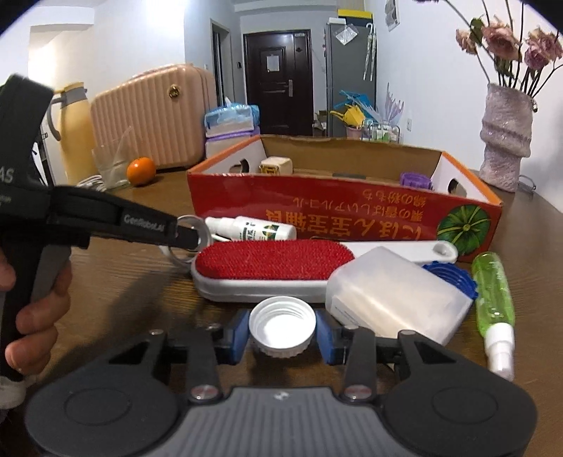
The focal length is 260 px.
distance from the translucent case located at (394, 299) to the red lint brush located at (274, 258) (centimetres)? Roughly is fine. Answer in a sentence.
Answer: The distance is about 9 cm.
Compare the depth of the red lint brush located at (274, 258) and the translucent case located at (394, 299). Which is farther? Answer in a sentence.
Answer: That would be the red lint brush.
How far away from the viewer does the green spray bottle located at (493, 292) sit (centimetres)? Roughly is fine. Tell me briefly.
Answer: Depth: 16 cm.
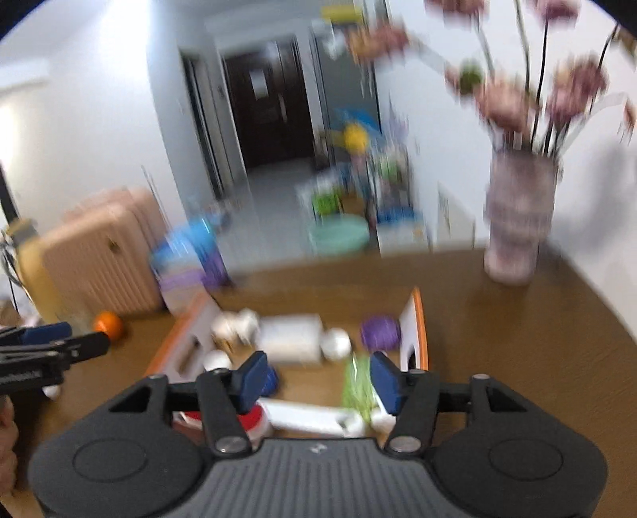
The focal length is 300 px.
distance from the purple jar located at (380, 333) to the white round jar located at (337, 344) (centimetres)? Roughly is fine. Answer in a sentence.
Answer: The distance is about 6 cm.
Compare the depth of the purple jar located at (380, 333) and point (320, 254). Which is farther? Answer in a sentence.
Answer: That would be point (320, 254).
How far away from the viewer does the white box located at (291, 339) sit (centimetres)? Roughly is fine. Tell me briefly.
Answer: Depth: 39 cm.
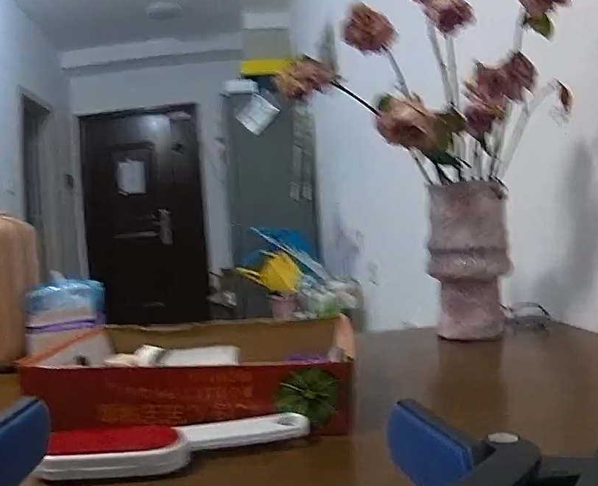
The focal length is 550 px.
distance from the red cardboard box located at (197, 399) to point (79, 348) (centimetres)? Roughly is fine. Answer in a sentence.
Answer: The distance is about 23 cm.
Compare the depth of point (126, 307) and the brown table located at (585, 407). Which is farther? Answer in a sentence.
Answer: That would be point (126, 307).
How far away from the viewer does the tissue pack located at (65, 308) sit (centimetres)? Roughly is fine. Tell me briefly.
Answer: Depth: 75 cm.
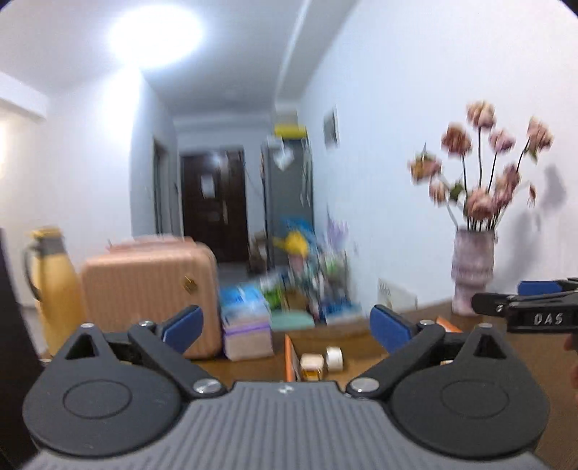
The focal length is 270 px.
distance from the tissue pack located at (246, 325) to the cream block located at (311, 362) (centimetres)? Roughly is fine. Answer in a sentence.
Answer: The distance is about 16 cm.
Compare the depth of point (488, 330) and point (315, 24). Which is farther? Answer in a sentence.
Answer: That would be point (315, 24).
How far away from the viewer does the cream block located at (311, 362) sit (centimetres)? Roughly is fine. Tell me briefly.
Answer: Depth: 46 cm.
